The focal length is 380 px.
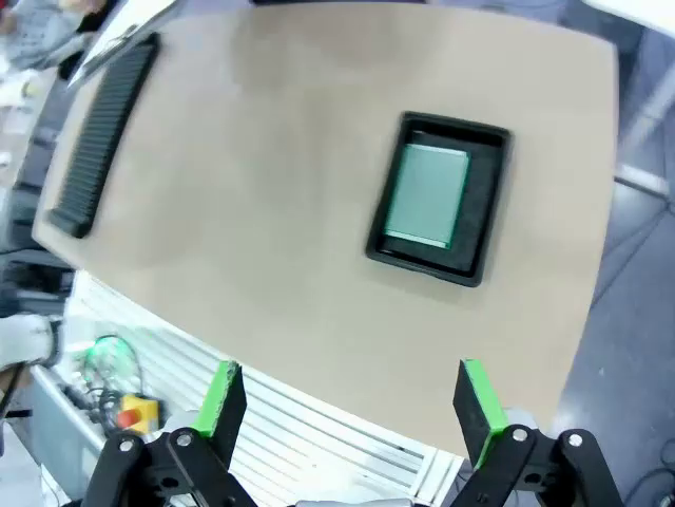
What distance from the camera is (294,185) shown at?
1.704ft

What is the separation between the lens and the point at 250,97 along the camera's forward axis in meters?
0.568

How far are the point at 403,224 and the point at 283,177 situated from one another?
0.191m

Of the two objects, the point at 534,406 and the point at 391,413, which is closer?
the point at 534,406

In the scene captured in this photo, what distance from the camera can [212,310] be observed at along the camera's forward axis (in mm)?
550

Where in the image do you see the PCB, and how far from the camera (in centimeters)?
(427, 196), 44.2 centimeters

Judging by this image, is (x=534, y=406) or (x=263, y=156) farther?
(x=263, y=156)

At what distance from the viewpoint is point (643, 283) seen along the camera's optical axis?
3.132 feet

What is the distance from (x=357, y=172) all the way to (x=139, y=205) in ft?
1.385

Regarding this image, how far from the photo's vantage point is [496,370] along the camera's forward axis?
1.311ft

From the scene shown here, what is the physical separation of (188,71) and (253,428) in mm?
702

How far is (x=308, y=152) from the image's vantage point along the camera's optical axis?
1.697 ft

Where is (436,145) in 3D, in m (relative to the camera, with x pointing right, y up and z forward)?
(0.121, 0.145, 0.446)

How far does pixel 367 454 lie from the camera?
1.907ft

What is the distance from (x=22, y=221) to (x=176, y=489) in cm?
206.7

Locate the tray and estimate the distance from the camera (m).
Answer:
[487, 202], 0.414 m

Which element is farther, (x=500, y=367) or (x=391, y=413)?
(x=391, y=413)

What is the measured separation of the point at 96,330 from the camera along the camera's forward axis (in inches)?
33.56

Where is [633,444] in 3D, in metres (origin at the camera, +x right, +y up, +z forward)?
(0.987, -0.609, 0.885)
